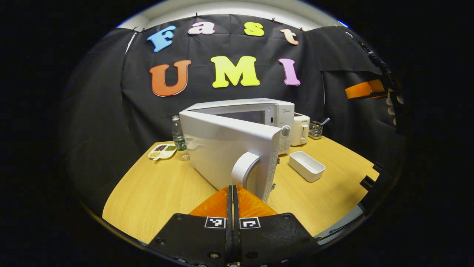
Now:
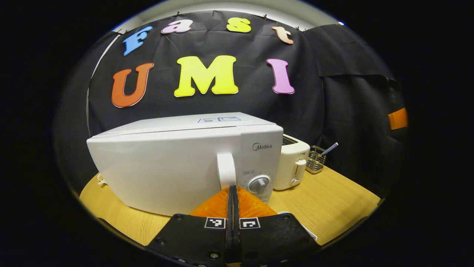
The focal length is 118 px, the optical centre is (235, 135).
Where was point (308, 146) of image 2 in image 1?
[308, 117]
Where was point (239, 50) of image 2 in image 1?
[257, 51]
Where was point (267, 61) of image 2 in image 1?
[279, 60]
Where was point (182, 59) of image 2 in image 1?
[214, 58]
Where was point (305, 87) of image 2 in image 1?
[309, 80]
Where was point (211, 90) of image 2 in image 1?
[240, 82]
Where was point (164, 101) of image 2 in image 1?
[204, 91]
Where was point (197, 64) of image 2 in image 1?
[227, 63]
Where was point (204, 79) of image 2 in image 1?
[234, 74]
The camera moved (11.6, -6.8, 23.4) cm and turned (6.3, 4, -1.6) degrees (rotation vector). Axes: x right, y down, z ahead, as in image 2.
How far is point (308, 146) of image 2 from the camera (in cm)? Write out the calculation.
Match in image 1: (308, 117)
Lens distortion: too large to triangulate
Depth ≈ 28.4 cm
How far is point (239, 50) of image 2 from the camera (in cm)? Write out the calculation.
Match in image 1: (257, 51)
Lens distortion: too large to triangulate
Depth ≈ 54.5 cm
